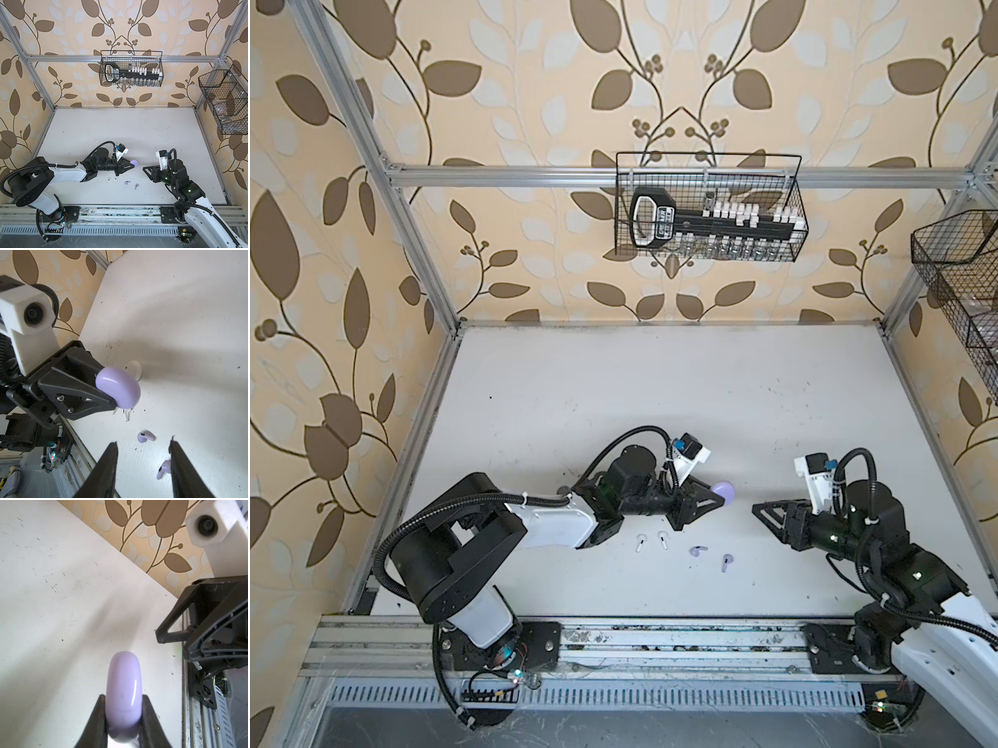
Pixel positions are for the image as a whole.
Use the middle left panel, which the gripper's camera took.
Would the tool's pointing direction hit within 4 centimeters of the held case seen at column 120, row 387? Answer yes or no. yes
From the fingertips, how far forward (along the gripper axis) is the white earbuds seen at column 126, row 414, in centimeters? around 15.7 centimeters
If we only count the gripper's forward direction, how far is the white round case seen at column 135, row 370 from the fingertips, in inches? around 8.0 inches
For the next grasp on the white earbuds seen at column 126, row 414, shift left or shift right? left
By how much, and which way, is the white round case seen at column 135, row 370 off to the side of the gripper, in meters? left: 0.013 meters
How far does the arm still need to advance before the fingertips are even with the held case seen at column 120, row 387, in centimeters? around 4.7 centimeters
